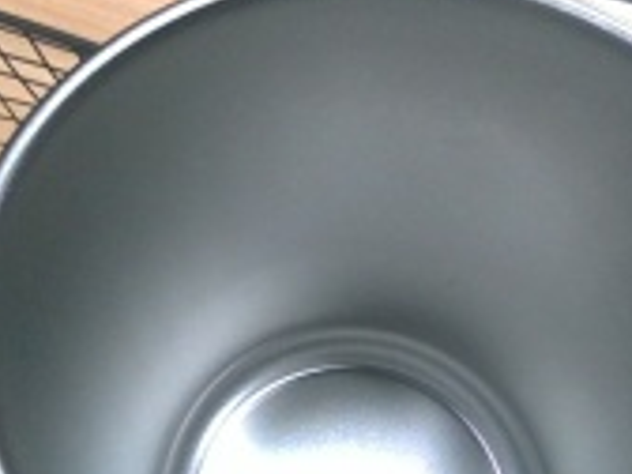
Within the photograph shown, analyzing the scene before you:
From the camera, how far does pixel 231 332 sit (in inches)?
4.66

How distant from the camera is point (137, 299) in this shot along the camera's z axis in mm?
101

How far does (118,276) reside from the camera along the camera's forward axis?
97 millimetres

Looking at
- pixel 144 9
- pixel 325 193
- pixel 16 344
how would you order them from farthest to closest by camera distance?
pixel 144 9 > pixel 325 193 > pixel 16 344

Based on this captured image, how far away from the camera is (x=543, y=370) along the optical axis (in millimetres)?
112

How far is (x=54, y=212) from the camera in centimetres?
8.7

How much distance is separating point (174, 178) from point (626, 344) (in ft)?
0.191

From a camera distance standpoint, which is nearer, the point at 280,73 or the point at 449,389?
the point at 280,73

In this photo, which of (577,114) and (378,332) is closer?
(577,114)

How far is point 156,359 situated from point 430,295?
0.040 metres

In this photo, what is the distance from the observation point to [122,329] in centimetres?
10.0

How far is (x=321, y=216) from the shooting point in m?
0.112

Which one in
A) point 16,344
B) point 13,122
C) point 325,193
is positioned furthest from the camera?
point 13,122

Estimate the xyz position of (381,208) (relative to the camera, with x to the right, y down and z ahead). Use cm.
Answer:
(0.9, -0.4, 11.3)

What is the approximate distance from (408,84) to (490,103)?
10 mm

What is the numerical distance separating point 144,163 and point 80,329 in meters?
0.020

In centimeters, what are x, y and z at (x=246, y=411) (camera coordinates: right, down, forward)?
(-1.1, 2.7, 12.6)

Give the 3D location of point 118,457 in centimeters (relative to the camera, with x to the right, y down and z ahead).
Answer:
(-2.4, 2.6, 9.9)

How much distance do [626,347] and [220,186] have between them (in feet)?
0.176

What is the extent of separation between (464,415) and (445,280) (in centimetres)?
2.3

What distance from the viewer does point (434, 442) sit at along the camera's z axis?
124 mm

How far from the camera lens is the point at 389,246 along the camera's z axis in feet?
0.382

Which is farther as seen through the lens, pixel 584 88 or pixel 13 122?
pixel 13 122
